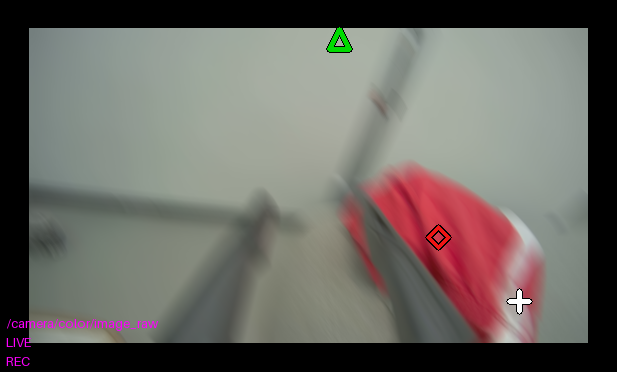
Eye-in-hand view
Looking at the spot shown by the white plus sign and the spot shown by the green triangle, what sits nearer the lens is the spot shown by the white plus sign.
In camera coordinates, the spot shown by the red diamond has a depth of 197mm.
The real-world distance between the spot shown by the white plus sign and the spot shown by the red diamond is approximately 71mm.
